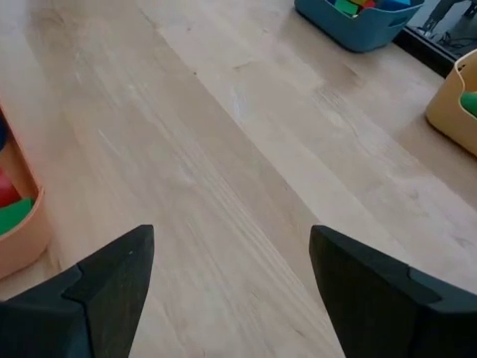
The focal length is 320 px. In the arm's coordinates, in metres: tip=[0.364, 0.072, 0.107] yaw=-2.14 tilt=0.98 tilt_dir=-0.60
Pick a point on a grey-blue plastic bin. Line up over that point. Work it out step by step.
Grey-blue plastic bin: pixel (364, 33)
Going straight down, the gripper lands at: (210, 316)
Offset right in the image ≈ 0.189 m
Offset up in the image ≈ 0.323 m
Image right, in the arm's axes = (cos(yaw), sin(yaw)) = (cos(-2.14), sin(-2.14)) = (-0.539, -0.842)
Image up, in the arm's axes = (-sin(yaw), cos(yaw)) = (0.842, -0.539)
Move = offset right * image right + offset up * image up = 0.189 * (-0.539, -0.842) + 0.323 * (0.842, -0.539) = (0.170, -0.333) m
Target = tip + move = (0.364, 0.072) + (0.170, -0.333) = (0.534, -0.261) m
Length of the move = sqrt(0.170^2 + (-0.333)^2) = 0.374 m
Lined up to begin with (within 0.02 m)? 0.374 >= 0.02, so no
